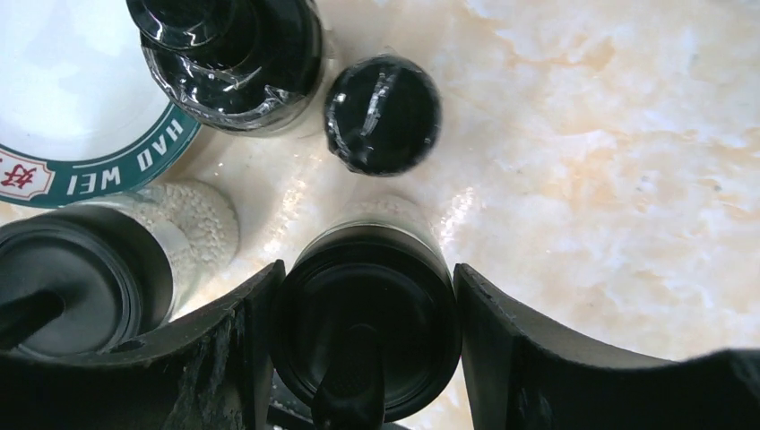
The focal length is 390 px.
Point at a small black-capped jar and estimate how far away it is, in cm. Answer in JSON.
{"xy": [384, 112], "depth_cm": 12.8}
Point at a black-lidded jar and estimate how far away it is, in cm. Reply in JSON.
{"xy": [367, 313], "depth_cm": 11.5}
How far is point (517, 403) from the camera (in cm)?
8.1
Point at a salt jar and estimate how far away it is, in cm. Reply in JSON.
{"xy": [98, 278], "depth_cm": 13.4}
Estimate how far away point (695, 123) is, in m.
0.238
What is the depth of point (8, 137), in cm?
22.1
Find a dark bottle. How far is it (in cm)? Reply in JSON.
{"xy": [233, 54], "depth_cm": 10.5}
